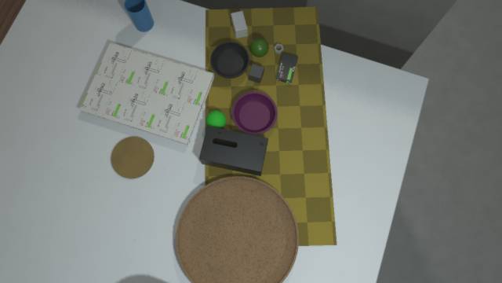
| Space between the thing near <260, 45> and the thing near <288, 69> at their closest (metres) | 0.033 m |
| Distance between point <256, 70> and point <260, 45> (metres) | 0.053 m |
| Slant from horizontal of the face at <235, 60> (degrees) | 0° |
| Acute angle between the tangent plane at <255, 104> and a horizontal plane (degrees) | 2° |
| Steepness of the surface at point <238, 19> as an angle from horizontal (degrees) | 1° |
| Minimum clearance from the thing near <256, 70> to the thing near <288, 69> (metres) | 0.030 m |
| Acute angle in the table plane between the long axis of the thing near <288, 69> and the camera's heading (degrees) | 16° |
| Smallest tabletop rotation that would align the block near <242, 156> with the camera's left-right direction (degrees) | 12° |
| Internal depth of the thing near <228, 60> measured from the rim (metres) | 0.020 m |
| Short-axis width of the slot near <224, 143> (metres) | 0.012 m |
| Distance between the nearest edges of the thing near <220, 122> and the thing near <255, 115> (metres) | 0.013 m |
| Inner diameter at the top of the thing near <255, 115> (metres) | 0.087 m |
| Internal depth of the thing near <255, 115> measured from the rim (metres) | 0.017 m |
